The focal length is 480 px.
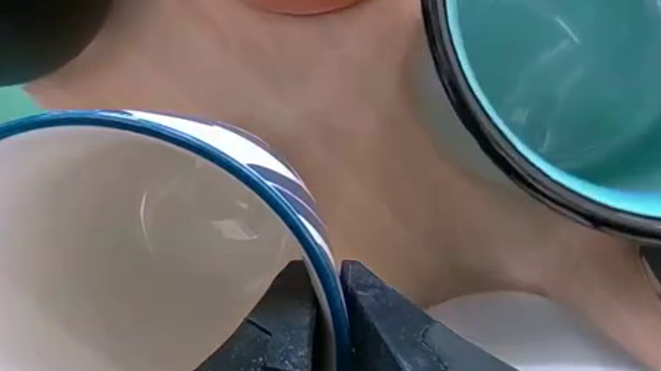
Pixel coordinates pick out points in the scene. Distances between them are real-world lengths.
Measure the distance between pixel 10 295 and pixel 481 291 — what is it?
0.548ft

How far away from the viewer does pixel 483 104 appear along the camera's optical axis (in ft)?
0.343

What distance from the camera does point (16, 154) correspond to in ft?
0.262

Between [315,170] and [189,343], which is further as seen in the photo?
[315,170]

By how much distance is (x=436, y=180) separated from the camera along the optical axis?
19.8 centimetres

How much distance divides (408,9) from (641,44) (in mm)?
84

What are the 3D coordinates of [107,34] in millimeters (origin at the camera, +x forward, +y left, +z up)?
(203, 98, 66)

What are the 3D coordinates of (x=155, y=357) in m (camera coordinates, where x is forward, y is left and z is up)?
(0.118, 0.045, -0.045)

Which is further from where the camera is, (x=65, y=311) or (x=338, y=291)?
(x=65, y=311)

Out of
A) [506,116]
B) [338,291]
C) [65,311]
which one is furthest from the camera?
[506,116]

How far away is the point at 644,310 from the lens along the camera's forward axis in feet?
0.638

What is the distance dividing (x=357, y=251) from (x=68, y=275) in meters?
0.117

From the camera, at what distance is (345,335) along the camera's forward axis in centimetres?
8.2

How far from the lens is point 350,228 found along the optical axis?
0.200 metres

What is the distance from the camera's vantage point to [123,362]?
11.2 cm

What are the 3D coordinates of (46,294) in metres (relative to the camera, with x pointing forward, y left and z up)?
(0.106, 0.068, -0.026)

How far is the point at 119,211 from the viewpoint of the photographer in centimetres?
12.2

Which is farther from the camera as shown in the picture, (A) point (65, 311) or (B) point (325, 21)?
(B) point (325, 21)

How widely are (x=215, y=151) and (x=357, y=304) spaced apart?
1.43 inches

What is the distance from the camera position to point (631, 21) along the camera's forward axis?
182 mm

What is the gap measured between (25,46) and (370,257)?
15.0cm

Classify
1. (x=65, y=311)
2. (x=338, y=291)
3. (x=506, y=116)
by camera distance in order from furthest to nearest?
1. (x=506, y=116)
2. (x=65, y=311)
3. (x=338, y=291)

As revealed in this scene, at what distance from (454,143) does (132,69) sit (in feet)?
0.460
